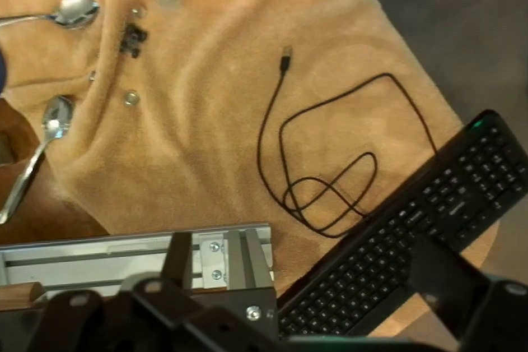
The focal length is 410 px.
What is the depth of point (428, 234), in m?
0.603
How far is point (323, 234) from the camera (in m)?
0.615
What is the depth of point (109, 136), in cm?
58.4
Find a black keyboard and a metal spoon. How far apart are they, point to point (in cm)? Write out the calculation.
Black keyboard: pixel (455, 197), depth ≈ 59.5 cm
Metal spoon: pixel (59, 108), depth ≈ 56.0 cm
Gap in the image plane ≈ 57.2 cm
Depth gap = 59.5 − 56.0 = 3.5 cm
Straight-line distance = √(gap in the image plane² + depth gap²) = √(57.2² + 3.5²) = 57.3 cm
